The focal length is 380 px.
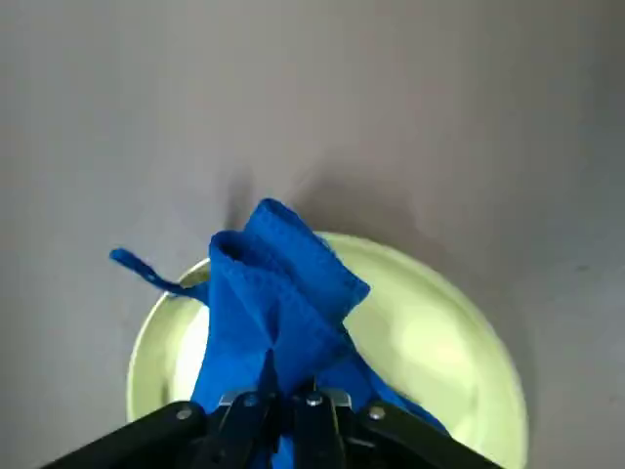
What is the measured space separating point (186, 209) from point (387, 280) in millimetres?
104

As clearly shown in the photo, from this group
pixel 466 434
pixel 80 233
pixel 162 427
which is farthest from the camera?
pixel 80 233

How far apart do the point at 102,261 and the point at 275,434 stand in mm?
140

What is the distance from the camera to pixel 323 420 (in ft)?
0.316

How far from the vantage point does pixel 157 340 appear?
0.192 metres

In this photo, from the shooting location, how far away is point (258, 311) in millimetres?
129

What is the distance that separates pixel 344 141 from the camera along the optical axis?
17.1 centimetres

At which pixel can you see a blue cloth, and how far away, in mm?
(283, 293), 129 mm

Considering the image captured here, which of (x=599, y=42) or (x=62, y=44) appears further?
(x=62, y=44)

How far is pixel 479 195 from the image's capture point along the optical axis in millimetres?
165

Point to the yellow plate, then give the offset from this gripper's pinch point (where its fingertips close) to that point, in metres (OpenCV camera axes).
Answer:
(438, 343), offset (0.066, -0.006, 0.017)

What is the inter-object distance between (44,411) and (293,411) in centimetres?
20.3

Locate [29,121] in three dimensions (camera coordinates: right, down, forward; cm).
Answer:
(-14.9, -6.0, 19.6)

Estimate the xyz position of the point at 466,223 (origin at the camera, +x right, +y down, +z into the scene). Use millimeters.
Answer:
(68, -6, 168)

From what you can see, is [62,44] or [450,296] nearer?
[450,296]

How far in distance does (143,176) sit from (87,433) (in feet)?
0.523

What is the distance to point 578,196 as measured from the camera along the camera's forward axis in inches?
6.25

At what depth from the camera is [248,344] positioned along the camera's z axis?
0.458 feet

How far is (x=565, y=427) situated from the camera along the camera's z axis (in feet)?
0.576
